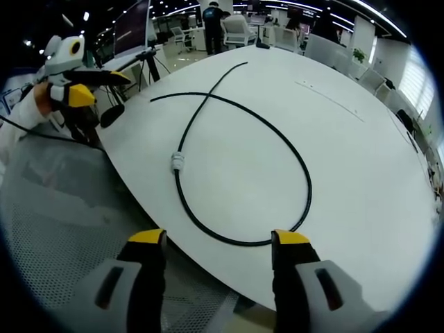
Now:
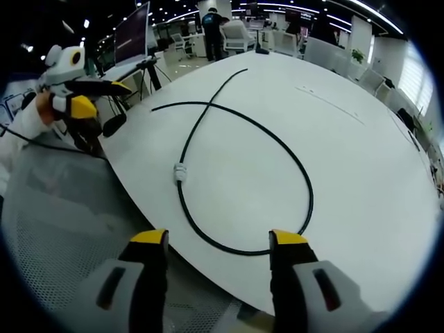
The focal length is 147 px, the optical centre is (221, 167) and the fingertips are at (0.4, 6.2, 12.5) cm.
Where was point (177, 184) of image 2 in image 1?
[174, 173]
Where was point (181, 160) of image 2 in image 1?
[179, 149]
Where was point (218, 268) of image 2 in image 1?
[216, 259]
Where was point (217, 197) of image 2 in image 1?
[215, 187]
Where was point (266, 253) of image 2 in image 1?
[265, 244]
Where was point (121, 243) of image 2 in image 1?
[118, 236]
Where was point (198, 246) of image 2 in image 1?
[196, 236]
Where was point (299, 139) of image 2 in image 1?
[299, 132]
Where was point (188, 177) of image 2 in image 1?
[186, 166]
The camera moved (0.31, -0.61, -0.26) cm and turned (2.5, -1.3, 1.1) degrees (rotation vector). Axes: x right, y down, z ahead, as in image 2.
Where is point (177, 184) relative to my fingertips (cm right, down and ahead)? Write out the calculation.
Match in image 1: (174, 173)
Lens distortion: small
With the camera's turn undone = (174, 173) rotated by (-2.5, 1.3, -1.1) degrees = (178, 180)
Disparity in y = 180 - 184 = -4 px, too small to triangulate
Depth by eye ≈ 23.3 cm
Right of the camera ≈ -7.3 cm
Down from the camera ≈ 2.8 cm
Offset = (right, down, depth) - fingertips = (-7.3, 2.8, 23.3) - (0.4, 6.2, 12.5) = (-7.7, -3.4, 10.8) cm
If I closed now, would that point be between the fingertips? no
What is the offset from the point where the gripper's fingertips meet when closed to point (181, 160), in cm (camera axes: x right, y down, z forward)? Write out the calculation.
Match in image 1: (179, 149)
Lens distortion: small
With the camera's turn undone = (179, 149) rotated by (-2.5, 1.3, -1.1) degrees = (182, 156)
Disparity in y = 156 - 160 = -4 px, too small to triangulate
Depth by eye ≈ 26.0 cm
Right of the camera ≈ -7.3 cm
Down from the camera ≈ -1.3 cm
Offset = (right, down, depth) - fingertips = (-7.3, -1.3, 26.0) - (0.4, 6.2, 12.5) = (-7.7, -7.5, 13.5) cm
If I closed now, would that point be between the fingertips? no
